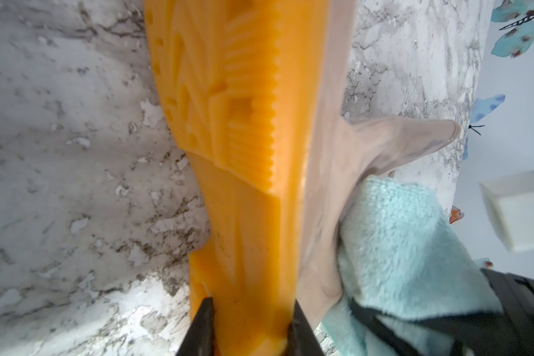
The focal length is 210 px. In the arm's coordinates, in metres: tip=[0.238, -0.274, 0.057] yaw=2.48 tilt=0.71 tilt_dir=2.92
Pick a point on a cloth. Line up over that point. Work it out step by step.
Cloth: pixel (410, 273)
Where the gripper would land: (201, 265)
Offset right in the image ≈ 0.121 m
Offset up in the image ≈ -0.016 m
Image right, in the arm's axes = (cos(yaw), sin(yaw)) = (cos(2.48), sin(2.48)) = (-0.789, 0.614)
Image up, in the arm's axes = (-sin(yaw), cos(yaw)) = (-0.614, -0.789)
Move = offset right · image right + offset up · image up = 0.121 · (-0.789, 0.614) + (-0.016) · (-0.614, -0.789) = (-0.086, 0.087) m
New position = tip + move = (0.238, -0.274) + (-0.086, 0.087) = (0.152, -0.187) m
Length of the move = √((-0.086)² + 0.087²) = 0.122 m
Lined up before moving (within 0.02 m)? 0.122 ≥ 0.02, so no
